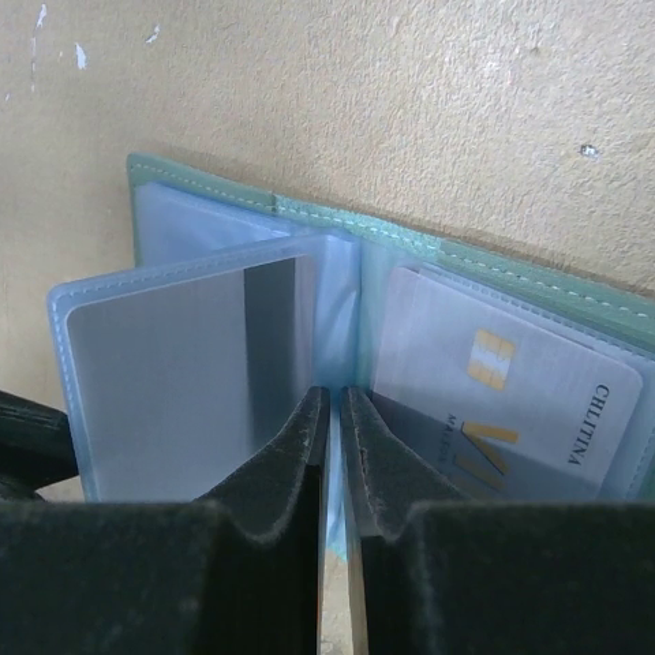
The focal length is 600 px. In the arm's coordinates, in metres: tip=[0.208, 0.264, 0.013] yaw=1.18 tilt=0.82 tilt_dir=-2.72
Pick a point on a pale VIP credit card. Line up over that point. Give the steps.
Pale VIP credit card: pixel (505, 401)
Where the gripper would land: (349, 389)
Offset right in the picture ~ 0.046 m
Offset up in the picture ~ 0.015 m (measured parallel to the ground, though from here the point appears below the landing spot)
Picture right, in the arm's axes = (cos(yaw), sin(yaw)) = (cos(1.18), sin(1.18)) = (0.381, 0.925)
Picture up, in the arm's axes = (-sin(yaw), cos(yaw)) = (-0.925, 0.381)
Move = offset right * picture right + offset up * picture up = 0.046 * (0.381, 0.925) + 0.015 * (-0.925, 0.381) = (0.004, 0.048) m
Target = tip + move = (0.208, 0.264) + (0.004, 0.048) = (0.212, 0.312) m
Length of the move = sqrt(0.004**2 + 0.048**2) = 0.048 m
Lined up before moving (within 0.02 m)? 0.048 >= 0.02, so no
